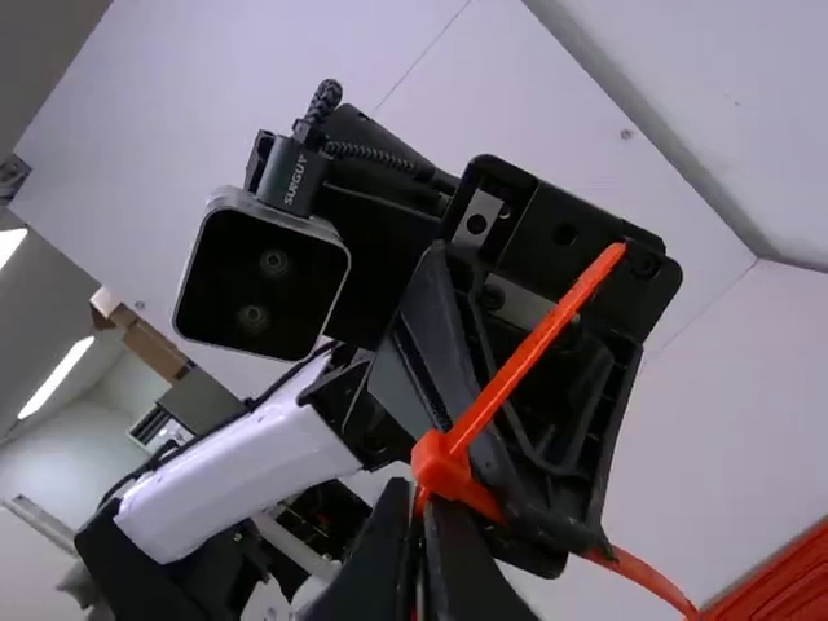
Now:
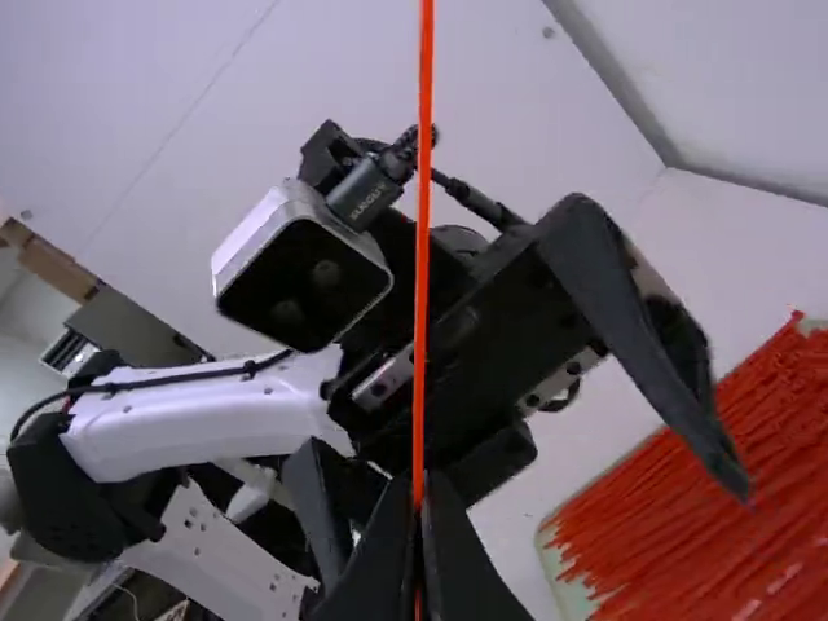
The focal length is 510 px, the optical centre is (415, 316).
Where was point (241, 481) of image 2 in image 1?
[307, 573]
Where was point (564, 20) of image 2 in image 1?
[641, 122]
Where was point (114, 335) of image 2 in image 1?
[193, 412]
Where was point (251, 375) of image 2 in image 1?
moved
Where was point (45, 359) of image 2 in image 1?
[133, 432]
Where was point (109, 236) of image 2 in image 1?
hidden
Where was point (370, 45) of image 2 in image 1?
[454, 152]
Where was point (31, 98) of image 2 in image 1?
[157, 205]
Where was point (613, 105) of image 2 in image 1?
[697, 200]
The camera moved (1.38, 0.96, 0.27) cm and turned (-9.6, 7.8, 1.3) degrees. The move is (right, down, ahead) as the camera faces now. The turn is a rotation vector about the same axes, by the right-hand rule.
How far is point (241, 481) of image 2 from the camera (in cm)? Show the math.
Same point in image 1: (307, 573)
Lens distortion: small
Corrected for the turn = (307, 573) rotated by (9.6, -7.8, -1.3) degrees = (247, 483)
Disparity in x = 247 − 241 = 6 px, too small to triangulate
Depth ≈ 129.3 cm
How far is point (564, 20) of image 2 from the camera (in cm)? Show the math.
Same point in image 1: (641, 122)
Lens distortion: small
Corrected for the turn = (641, 122) rotated by (9.6, -7.8, -1.3) degrees = (571, 25)
Disparity in x = 571 − 564 = 7 px, too small to triangulate
Depth ≈ 74.0 cm
